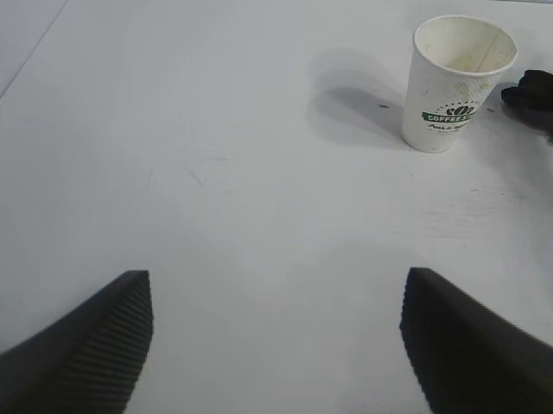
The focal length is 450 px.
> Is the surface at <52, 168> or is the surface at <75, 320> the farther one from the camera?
I think the surface at <52, 168>.
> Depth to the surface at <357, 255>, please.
It's 38.8 cm away.
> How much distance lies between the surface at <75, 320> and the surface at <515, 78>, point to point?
Roughly 56.5 cm in a straight line.
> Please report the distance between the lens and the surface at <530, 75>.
It's about 48.5 cm away.
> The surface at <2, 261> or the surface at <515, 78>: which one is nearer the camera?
It's the surface at <2, 261>.
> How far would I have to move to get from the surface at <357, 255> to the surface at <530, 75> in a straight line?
Around 29.0 cm.
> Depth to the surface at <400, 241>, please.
39.6 cm, roughly.
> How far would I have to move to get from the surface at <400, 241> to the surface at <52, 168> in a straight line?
Close to 34.6 cm.
